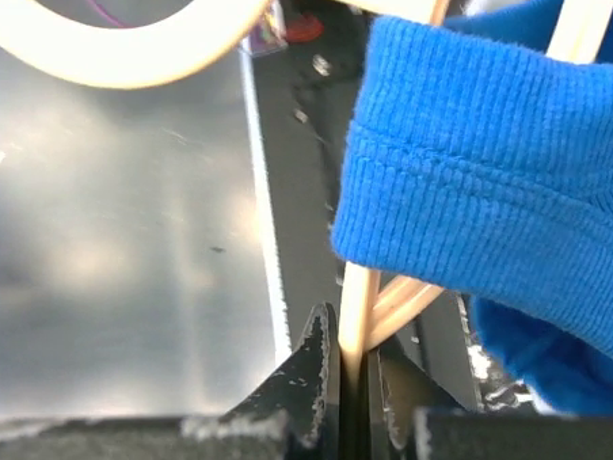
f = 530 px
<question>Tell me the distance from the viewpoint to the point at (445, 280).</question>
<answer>9.7cm</answer>
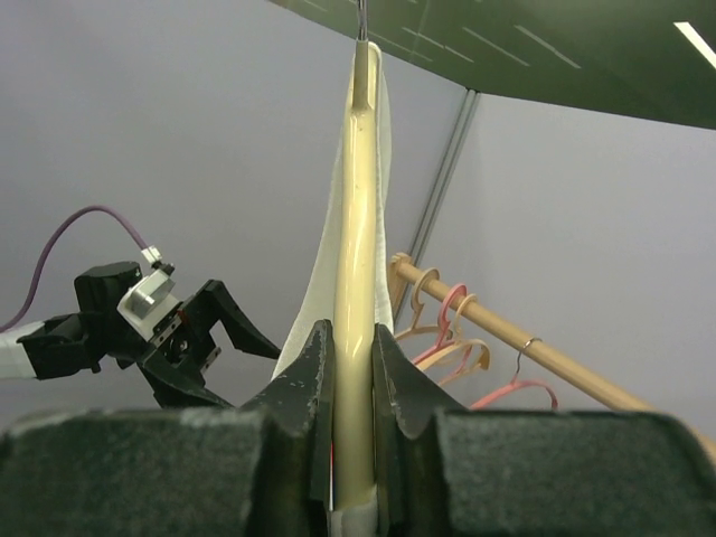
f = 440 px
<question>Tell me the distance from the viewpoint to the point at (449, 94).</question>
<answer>104.0cm</answer>
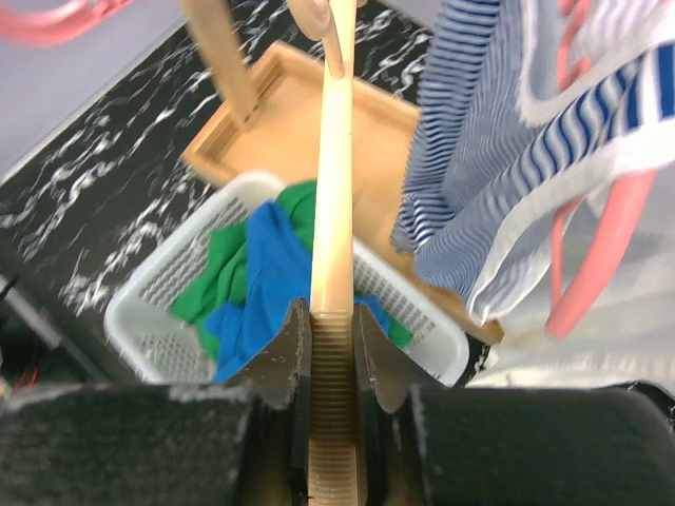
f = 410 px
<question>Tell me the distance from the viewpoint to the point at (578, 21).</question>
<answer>20.3cm</answer>
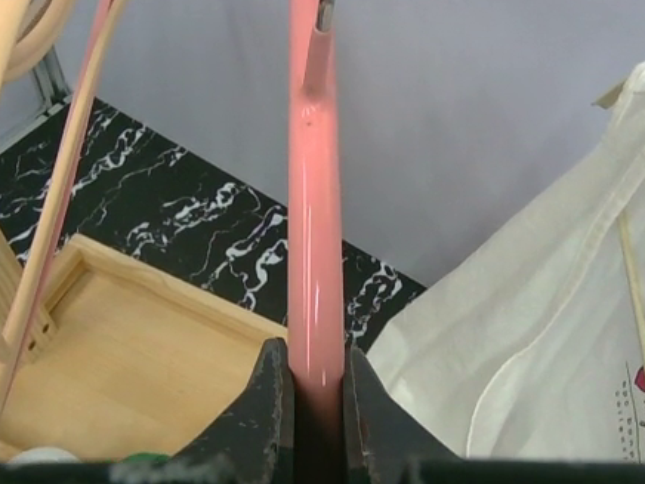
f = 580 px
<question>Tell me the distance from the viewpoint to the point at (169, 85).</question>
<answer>73.2cm</answer>
